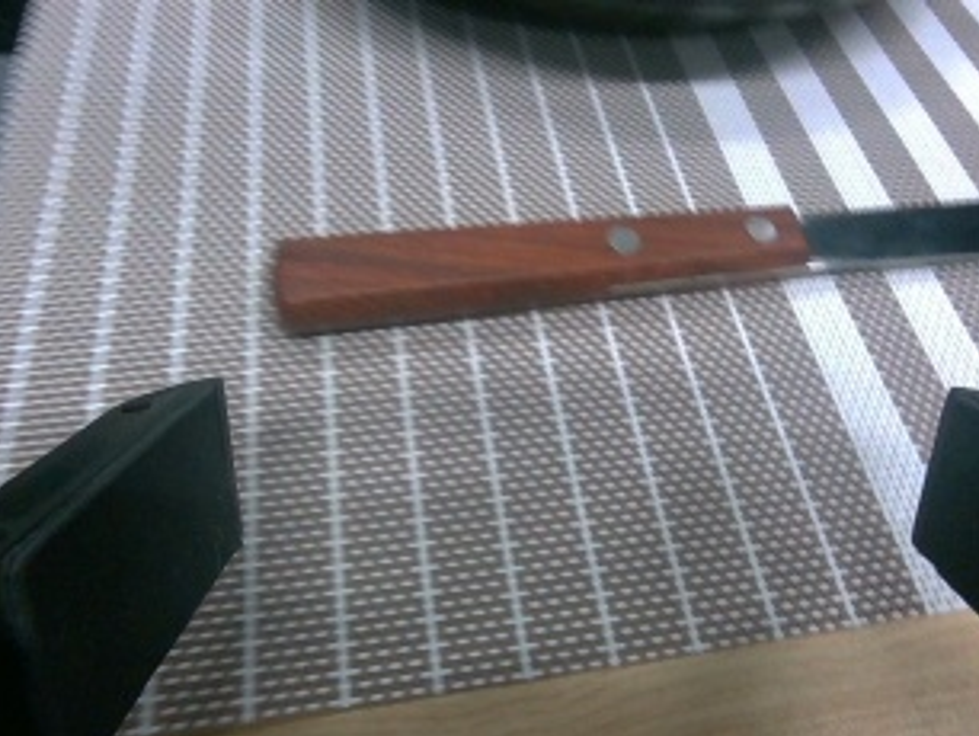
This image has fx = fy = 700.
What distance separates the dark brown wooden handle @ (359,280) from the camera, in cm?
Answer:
11.9cm
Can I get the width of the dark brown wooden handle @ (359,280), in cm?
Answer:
1.5cm
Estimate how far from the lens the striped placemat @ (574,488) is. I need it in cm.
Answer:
11.5cm
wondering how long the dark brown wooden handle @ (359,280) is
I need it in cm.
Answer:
10.2cm
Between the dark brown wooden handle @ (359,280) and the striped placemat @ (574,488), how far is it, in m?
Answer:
0.051m
